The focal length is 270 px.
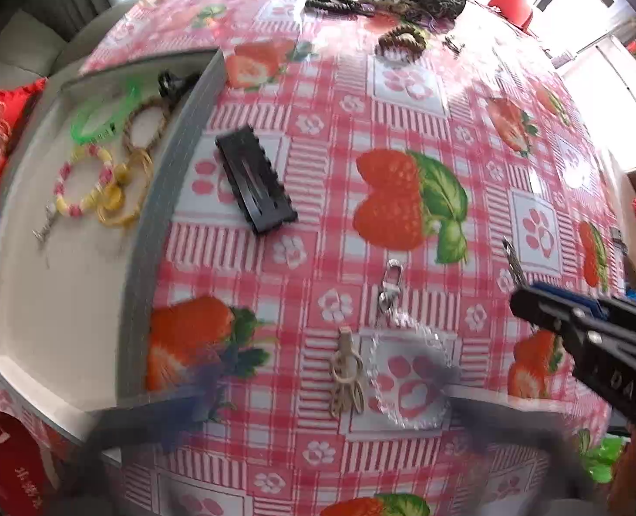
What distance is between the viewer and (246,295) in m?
0.166

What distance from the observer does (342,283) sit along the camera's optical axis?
17.4cm

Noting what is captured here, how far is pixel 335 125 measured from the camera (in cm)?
19.7

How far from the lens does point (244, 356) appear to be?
159mm

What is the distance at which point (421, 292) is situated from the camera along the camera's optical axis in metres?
0.178

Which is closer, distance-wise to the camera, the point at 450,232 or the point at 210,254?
the point at 210,254

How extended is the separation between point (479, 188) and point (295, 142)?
16.2cm

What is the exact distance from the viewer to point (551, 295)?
4.57 inches

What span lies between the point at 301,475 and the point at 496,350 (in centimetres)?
18.1

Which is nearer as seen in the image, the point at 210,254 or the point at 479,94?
the point at 210,254

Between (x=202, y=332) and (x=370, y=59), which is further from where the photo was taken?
(x=370, y=59)

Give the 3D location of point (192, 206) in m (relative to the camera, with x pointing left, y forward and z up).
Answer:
(0.088, 0.172, 0.037)

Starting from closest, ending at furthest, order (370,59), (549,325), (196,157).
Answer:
(549,325)
(196,157)
(370,59)

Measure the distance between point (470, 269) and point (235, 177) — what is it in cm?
18.7

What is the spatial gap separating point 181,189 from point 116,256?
0.069 m

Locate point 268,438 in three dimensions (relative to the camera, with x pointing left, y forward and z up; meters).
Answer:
(0.034, 0.149, -0.122)

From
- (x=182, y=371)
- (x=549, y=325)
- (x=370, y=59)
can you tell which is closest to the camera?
(x=549, y=325)

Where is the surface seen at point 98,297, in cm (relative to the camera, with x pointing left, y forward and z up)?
(16.2, 14.8, -2.7)

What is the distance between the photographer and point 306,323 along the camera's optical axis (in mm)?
167

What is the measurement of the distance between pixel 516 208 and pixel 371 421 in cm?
22.8

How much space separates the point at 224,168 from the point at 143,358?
146 mm

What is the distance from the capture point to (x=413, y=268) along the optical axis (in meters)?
0.181

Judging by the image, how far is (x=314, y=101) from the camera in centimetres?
20.0
